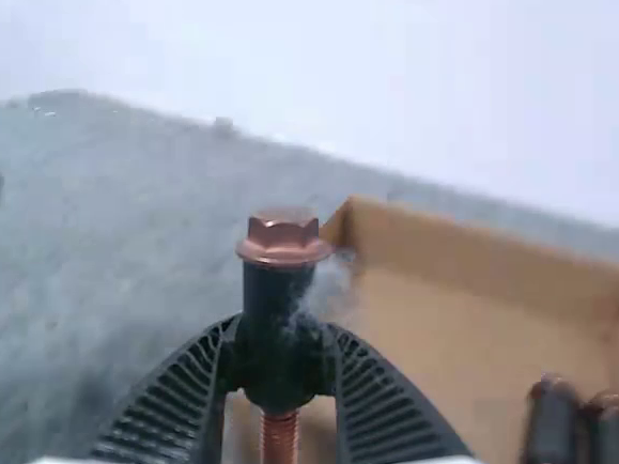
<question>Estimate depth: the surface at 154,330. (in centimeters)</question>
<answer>23.1</answer>
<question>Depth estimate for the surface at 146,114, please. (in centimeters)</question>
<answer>55.4</answer>
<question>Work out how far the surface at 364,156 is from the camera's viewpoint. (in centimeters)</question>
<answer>45.9</answer>
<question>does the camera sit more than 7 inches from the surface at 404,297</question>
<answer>yes</answer>
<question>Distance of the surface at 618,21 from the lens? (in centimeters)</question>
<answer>33.2</answer>
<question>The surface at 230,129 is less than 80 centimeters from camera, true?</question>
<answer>yes</answer>
